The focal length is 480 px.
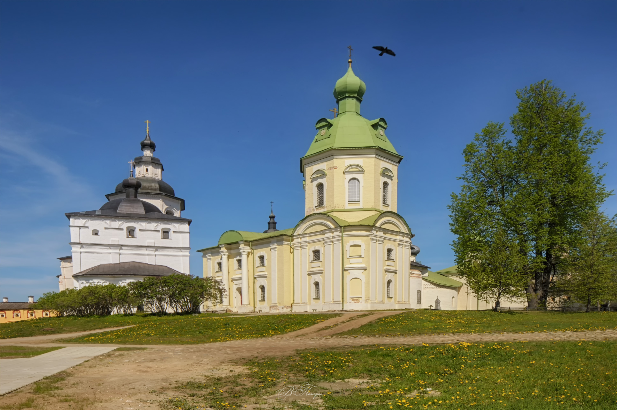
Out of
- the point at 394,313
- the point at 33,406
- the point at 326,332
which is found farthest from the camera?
the point at 394,313

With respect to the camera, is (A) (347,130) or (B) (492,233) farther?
(A) (347,130)

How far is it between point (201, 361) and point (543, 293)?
21.5m

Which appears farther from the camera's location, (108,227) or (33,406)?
(108,227)

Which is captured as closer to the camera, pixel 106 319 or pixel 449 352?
pixel 449 352

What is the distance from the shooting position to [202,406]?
733 centimetres

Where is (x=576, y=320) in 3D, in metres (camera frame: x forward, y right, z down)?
(19.25, 10.78, 4.63)

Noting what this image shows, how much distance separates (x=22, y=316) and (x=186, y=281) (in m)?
31.2

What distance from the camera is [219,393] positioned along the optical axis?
8.09 meters

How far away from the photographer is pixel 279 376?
9.30 meters

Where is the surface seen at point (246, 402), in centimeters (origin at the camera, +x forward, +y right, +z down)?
(754, -97, 310)

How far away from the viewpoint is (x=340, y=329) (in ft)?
62.2

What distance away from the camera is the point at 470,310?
81.8ft

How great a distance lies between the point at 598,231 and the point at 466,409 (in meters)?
21.7

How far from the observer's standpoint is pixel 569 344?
38.8 ft

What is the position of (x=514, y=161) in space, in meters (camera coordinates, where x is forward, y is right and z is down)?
(26.56, 11.40, -2.43)

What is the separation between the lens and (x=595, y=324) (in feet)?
57.8

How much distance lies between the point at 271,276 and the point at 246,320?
1085 centimetres

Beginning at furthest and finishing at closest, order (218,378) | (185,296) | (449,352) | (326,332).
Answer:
1. (185,296)
2. (326,332)
3. (449,352)
4. (218,378)

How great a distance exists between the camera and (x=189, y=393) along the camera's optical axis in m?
8.04

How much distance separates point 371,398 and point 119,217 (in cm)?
4054

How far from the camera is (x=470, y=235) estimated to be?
26.2m

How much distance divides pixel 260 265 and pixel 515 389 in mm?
28497
